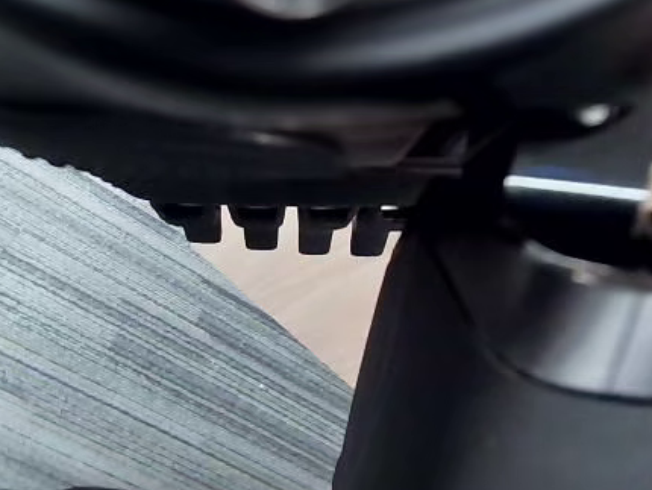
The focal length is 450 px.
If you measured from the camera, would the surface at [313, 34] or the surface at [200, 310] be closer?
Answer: the surface at [313, 34]
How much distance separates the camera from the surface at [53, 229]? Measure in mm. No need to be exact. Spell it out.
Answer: five hundred seven millimetres
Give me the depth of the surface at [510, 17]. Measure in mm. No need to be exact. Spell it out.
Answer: forty-seven millimetres
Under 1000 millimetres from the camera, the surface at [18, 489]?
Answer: yes
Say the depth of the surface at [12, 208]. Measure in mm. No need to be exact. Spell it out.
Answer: four hundred ninety-five millimetres
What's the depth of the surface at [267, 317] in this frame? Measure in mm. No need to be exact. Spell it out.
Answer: five hundred ninety-three millimetres
